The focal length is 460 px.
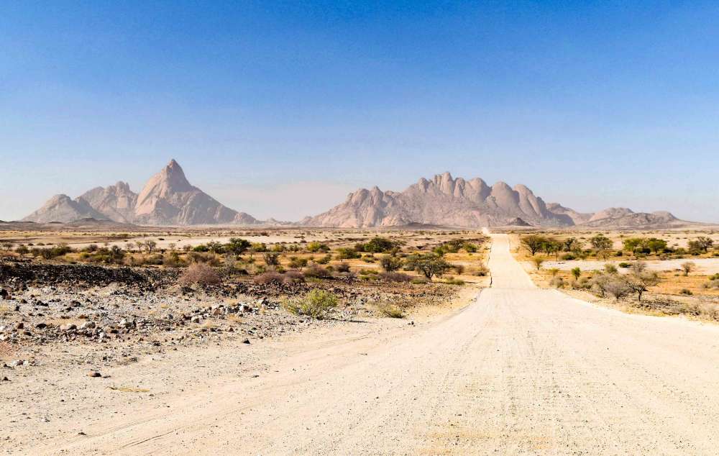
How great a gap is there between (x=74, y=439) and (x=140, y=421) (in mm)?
912

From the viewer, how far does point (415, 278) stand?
35125 mm

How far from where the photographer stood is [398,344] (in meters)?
13.5

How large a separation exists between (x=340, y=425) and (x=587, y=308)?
20.8m

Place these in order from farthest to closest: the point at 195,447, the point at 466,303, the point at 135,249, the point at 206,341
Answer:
the point at 135,249, the point at 466,303, the point at 206,341, the point at 195,447

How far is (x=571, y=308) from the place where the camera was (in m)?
23.5

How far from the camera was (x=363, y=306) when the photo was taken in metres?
21.2

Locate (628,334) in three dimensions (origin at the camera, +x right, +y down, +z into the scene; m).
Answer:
(9.20, 3.62, 15.75)

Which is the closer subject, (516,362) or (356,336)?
(516,362)

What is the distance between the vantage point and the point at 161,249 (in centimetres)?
6969

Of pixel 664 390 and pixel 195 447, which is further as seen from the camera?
pixel 664 390

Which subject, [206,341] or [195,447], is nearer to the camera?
[195,447]

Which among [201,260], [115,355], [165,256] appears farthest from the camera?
[165,256]

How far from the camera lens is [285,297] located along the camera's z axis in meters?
21.8

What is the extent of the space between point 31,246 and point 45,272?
53708 mm

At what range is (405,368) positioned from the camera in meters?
10.6

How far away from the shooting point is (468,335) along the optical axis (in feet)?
49.6

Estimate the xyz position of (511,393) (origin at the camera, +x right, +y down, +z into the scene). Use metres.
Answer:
(2.92, 3.18, 8.84)

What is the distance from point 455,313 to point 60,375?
16.0 metres

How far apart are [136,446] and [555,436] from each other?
5.93 metres

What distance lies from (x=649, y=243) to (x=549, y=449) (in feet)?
282

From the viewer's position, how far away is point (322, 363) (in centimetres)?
1104

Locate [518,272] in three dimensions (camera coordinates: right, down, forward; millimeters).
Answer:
(16536, 4687, 48062)
